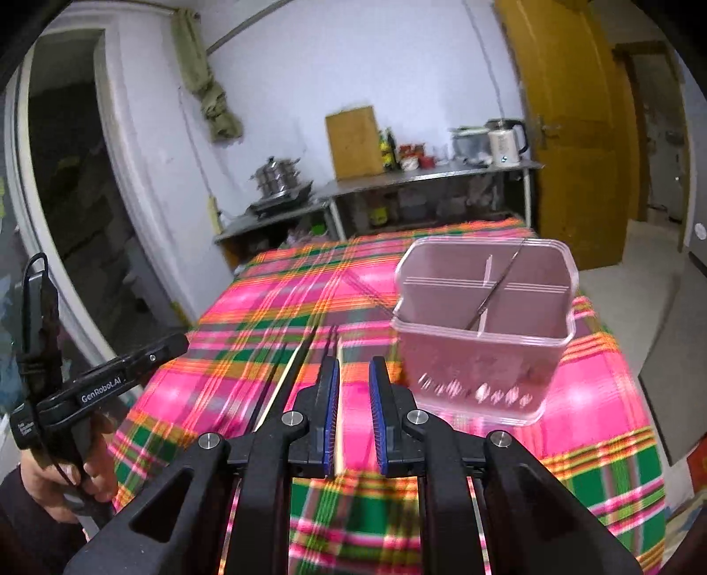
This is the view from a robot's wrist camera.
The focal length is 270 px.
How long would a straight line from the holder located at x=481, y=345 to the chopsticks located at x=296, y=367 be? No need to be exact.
roughly 25 cm
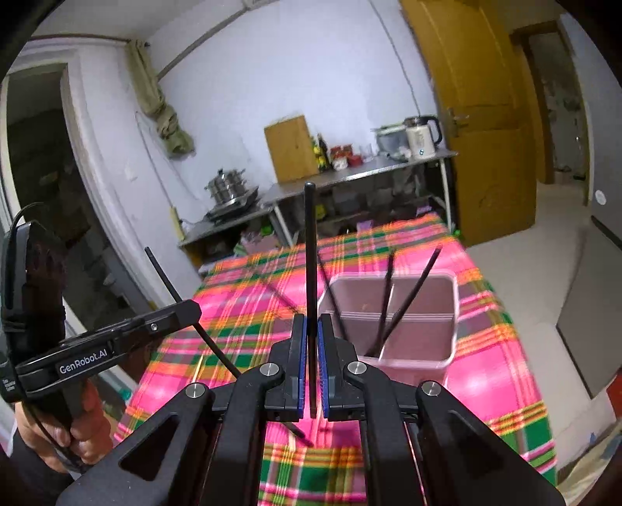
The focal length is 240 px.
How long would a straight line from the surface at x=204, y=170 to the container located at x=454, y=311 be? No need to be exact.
roughly 192 cm
